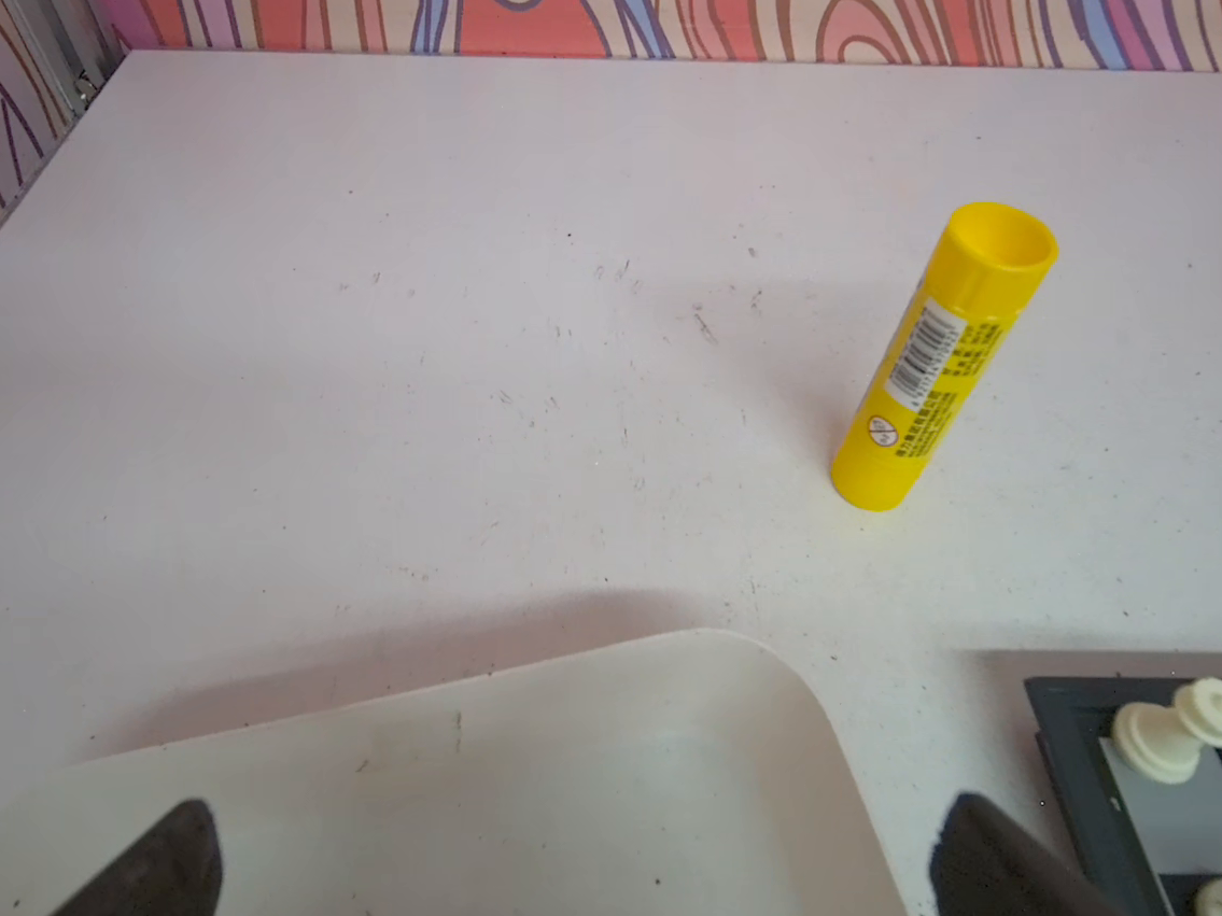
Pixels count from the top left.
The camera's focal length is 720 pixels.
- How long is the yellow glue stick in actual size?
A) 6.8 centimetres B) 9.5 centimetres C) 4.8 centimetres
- B) 9.5 centimetres
